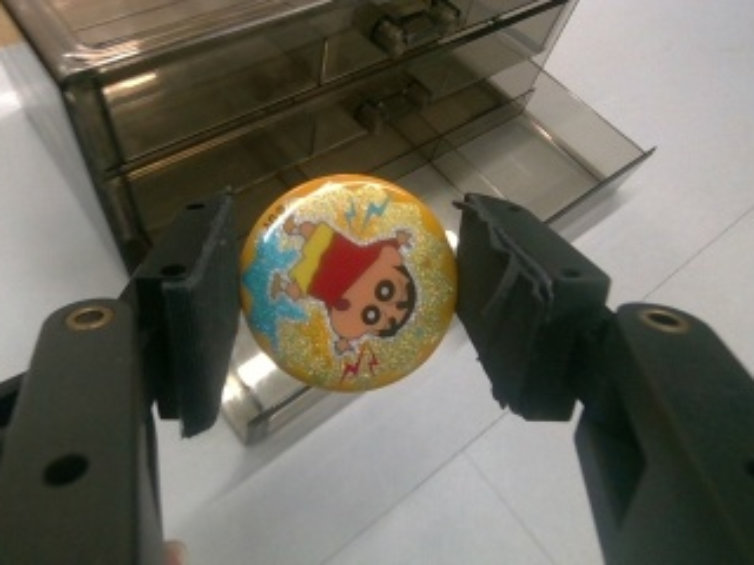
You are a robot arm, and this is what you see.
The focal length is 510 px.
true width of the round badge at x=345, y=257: 1.6in.
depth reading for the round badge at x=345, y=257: 3.8in.
